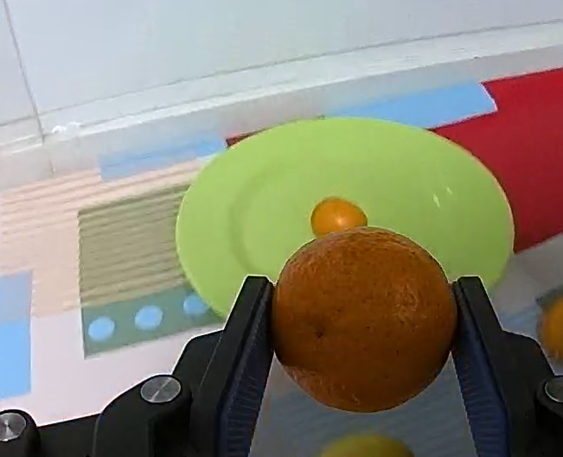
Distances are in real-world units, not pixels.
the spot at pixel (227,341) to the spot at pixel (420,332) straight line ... 0.04 meters
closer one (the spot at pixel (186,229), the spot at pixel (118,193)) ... the spot at pixel (186,229)
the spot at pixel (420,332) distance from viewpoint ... 0.10 meters
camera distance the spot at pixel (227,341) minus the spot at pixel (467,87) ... -0.36 meters
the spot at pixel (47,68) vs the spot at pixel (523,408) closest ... the spot at pixel (523,408)
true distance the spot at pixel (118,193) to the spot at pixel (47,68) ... 0.11 meters
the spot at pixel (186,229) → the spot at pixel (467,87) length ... 0.29 meters
